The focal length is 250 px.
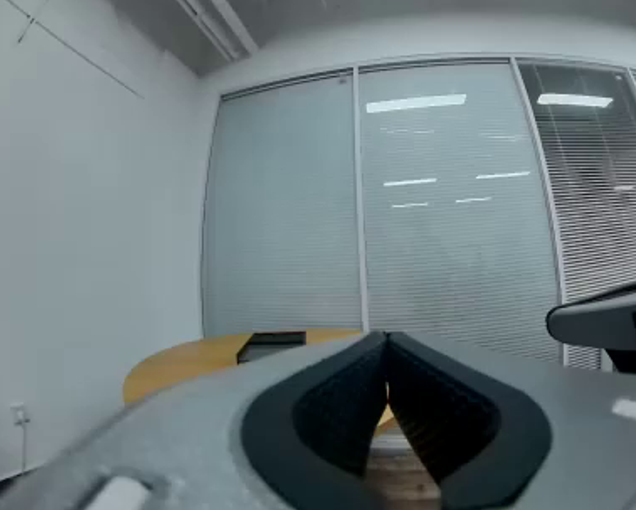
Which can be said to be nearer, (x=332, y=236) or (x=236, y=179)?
(x=332, y=236)

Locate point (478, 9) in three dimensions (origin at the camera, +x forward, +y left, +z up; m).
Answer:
(1.127, -1.133, 1.900)

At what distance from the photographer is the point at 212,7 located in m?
1.315

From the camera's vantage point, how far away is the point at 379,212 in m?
1.370

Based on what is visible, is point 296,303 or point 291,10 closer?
point 296,303

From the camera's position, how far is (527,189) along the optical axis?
1.081m

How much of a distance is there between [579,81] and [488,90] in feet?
2.581

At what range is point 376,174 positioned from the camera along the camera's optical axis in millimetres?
1382

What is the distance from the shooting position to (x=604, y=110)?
2.747 feet

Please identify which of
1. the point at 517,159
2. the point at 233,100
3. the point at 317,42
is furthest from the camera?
the point at 233,100

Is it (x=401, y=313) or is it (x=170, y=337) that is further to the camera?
(x=170, y=337)

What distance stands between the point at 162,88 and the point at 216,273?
1397 millimetres

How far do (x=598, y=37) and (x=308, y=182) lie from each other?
8.849 ft

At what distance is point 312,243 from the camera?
1503 millimetres

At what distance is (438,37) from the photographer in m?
1.253

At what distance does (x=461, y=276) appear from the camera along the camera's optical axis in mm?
1212

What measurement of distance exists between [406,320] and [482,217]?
706mm

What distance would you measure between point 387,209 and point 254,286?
3.059 ft

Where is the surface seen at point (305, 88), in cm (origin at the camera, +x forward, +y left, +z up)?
(157.8, 14.0, 115.4)

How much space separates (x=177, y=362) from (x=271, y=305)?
2.372ft

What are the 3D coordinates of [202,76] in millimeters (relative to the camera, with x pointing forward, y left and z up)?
(1909, 1104, 1495)

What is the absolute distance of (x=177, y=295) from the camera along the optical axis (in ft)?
5.753

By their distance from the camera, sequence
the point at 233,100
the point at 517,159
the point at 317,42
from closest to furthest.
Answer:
the point at 517,159
the point at 317,42
the point at 233,100
